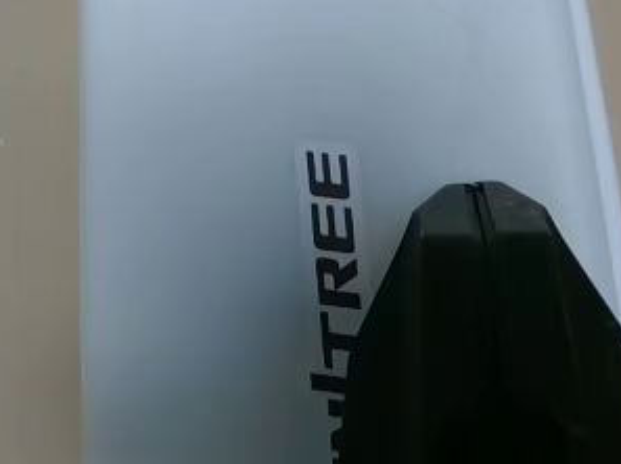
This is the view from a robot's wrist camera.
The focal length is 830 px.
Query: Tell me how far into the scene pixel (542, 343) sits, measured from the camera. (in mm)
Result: About 76 mm.
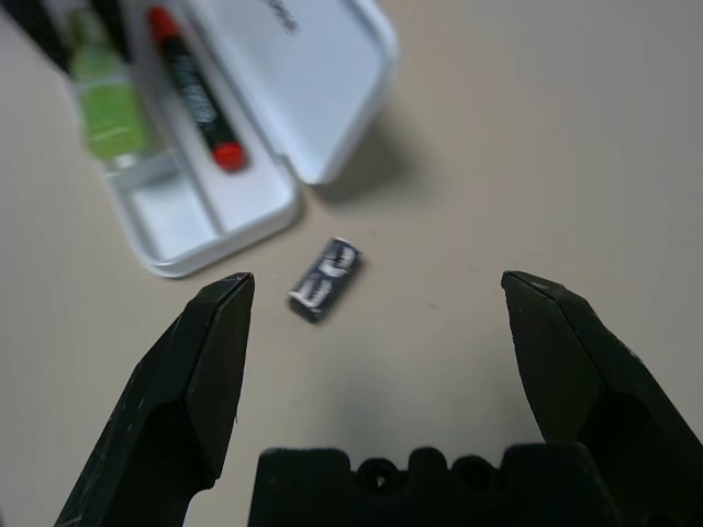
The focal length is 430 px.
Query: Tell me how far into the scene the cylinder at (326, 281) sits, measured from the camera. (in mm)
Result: About 213 mm.
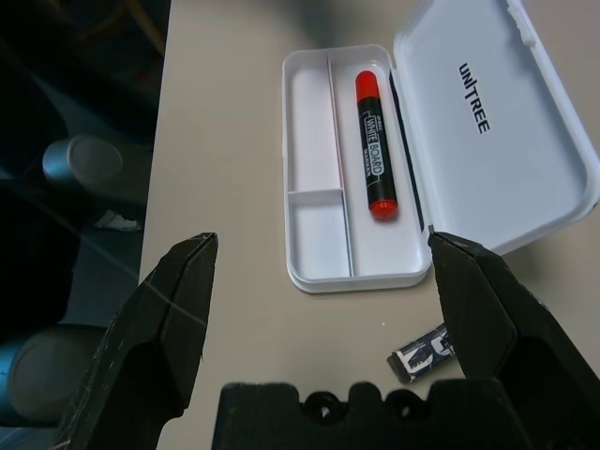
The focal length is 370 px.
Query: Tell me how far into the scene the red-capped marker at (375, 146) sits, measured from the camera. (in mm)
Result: About 243 mm.
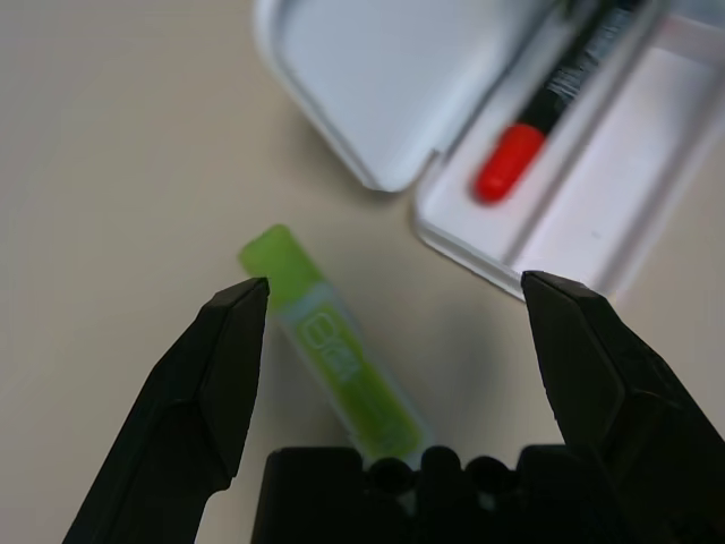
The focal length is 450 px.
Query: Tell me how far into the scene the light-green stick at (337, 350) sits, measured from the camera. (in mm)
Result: About 169 mm.
